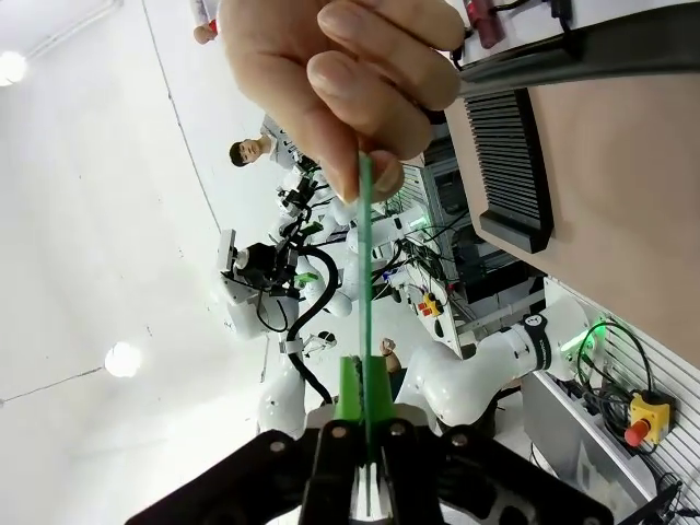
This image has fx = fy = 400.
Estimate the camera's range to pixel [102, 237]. 4.44 metres from the camera.
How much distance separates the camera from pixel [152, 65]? Around 3.86 metres.
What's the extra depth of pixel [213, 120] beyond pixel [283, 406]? It's 3.39 metres deeper.
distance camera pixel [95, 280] Looks like 4.60 metres.
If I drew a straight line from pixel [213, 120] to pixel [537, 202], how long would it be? The distance is about 4.46 metres.
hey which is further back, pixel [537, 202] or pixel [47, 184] I think pixel [47, 184].
